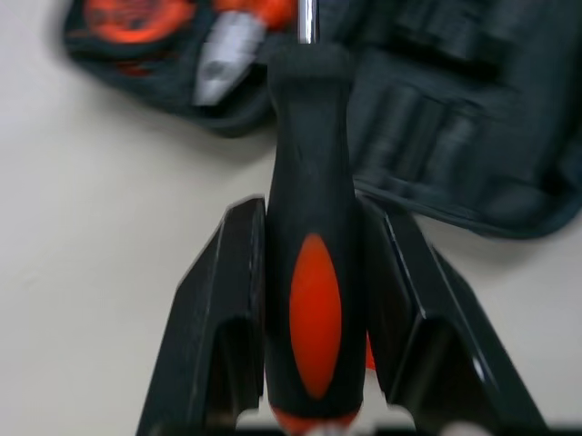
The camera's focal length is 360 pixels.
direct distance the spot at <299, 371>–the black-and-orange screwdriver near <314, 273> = 2.0 cm
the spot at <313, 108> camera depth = 8.4 cm
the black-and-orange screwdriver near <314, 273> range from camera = 7.1 cm
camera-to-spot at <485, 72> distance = 18.9 cm
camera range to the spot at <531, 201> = 17.4 cm
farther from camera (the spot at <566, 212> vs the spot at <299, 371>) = The spot at <566, 212>
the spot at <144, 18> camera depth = 22.9 cm
